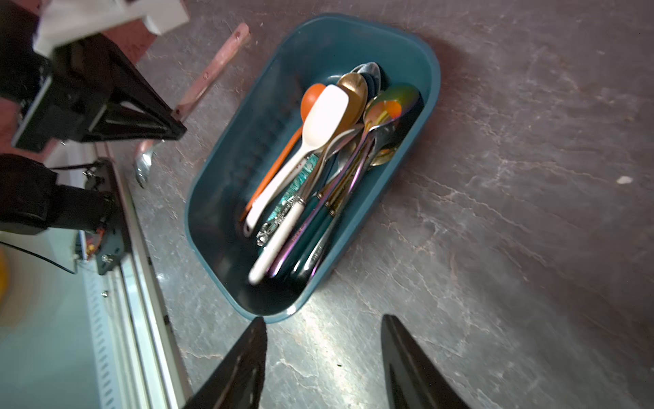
the orange spoon distance from fingertips - 9.0 inches
